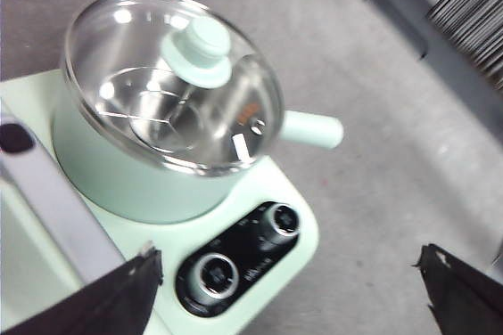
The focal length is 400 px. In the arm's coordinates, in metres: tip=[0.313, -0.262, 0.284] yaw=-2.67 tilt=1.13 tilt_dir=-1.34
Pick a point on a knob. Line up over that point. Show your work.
Knob: at (212, 279)
Going straight down, the gripper lands: below the picture
Gap right in the picture ≈ 0.023 m
Gap up in the picture ≈ 0.071 m
Picture right, in the arm's axes = (cos(yaw), sin(yaw)) = (cos(-2.67), sin(-2.67)) = (-0.891, -0.454)
Picture up, in the arm's axes = (-sin(yaw), cos(yaw)) = (0.454, -0.891)
Move = gap right · picture right + gap up · picture up = 0.023 · (-0.891, -0.454) + 0.071 · (0.454, -0.891) = (0.012, -0.074) m
New position = tip + move = (0.313, -0.262) + (0.012, -0.074) = (0.325, -0.336) m
Length of the move = √(0.012² + (-0.074)²) = 0.075 m
Already lined up (within 0.02 m)? 0.075 ≥ 0.02, so no
